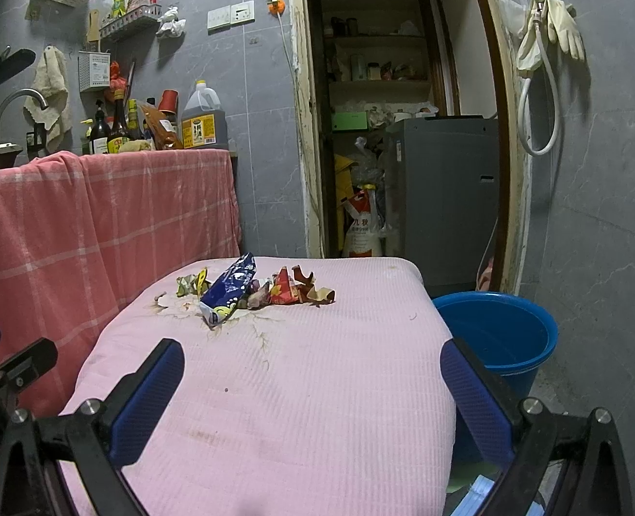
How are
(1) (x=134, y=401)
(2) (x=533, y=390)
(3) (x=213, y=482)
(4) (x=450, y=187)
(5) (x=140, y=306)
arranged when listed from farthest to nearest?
(4) (x=450, y=187)
(2) (x=533, y=390)
(5) (x=140, y=306)
(3) (x=213, y=482)
(1) (x=134, y=401)

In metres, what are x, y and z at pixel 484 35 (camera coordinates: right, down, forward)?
(0.858, -1.120, 1.012)

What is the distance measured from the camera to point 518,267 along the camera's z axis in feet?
2.921

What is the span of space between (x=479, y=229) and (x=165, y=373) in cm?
140.2

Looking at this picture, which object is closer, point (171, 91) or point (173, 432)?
point (173, 432)

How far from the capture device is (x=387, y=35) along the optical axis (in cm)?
168.9

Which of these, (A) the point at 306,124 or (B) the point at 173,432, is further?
(A) the point at 306,124

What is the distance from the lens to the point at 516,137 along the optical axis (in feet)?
2.514

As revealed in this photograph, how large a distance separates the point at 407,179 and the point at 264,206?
0.632 metres

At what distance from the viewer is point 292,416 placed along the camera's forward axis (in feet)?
0.693

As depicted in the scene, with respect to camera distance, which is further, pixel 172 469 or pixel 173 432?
pixel 173 432

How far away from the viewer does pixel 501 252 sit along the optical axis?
3.145ft

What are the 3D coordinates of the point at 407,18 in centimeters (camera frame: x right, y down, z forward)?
(70.4, -181.5, 164.2)

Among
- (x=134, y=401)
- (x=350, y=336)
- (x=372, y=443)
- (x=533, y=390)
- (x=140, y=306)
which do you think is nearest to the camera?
(x=134, y=401)

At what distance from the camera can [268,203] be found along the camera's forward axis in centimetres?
93.9

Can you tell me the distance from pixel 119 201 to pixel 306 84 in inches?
26.48

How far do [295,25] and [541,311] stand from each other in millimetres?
1022

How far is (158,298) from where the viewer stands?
16.35 inches

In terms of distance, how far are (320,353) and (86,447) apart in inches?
10.02

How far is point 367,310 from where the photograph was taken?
360 mm

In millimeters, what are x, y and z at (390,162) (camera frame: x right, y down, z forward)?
(379, -492, 1462)

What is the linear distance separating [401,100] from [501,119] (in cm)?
125.4

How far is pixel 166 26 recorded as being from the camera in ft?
2.305
